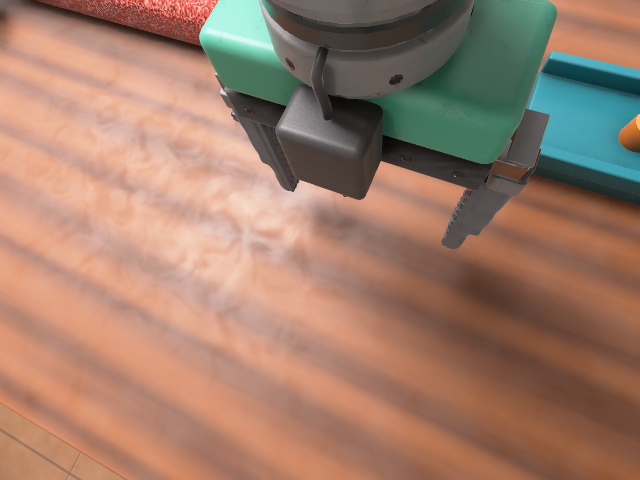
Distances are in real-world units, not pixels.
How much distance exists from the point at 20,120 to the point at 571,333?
0.538 m

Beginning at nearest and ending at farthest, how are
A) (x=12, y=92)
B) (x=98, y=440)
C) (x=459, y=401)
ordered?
(x=459, y=401) < (x=98, y=440) < (x=12, y=92)

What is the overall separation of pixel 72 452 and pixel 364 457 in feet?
4.039

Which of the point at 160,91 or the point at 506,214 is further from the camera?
the point at 160,91

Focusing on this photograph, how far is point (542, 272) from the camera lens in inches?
11.19

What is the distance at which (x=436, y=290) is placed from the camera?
0.290 m

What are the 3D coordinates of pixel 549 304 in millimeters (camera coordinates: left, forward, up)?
(-168, 277, -47)

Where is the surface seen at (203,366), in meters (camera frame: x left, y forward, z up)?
(0.091, 0.295, -0.098)

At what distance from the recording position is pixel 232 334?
0.299 metres

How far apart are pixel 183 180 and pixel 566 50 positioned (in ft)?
1.189

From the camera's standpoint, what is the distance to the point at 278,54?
0.388 ft

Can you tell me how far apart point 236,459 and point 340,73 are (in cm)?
27.2

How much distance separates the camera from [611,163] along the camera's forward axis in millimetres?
286

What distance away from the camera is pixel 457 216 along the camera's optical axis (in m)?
0.209

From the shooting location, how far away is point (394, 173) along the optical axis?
0.323 metres

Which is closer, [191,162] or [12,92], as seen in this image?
[191,162]

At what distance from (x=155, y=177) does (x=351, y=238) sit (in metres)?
0.191

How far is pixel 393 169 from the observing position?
32.4 cm

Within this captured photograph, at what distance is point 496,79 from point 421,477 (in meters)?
0.253

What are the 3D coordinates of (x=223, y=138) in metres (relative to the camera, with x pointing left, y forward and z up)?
(0.090, 0.354, 0.095)

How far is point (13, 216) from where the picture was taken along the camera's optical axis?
0.357 m

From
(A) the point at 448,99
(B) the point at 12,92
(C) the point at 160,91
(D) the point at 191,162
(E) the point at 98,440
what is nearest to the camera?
(A) the point at 448,99
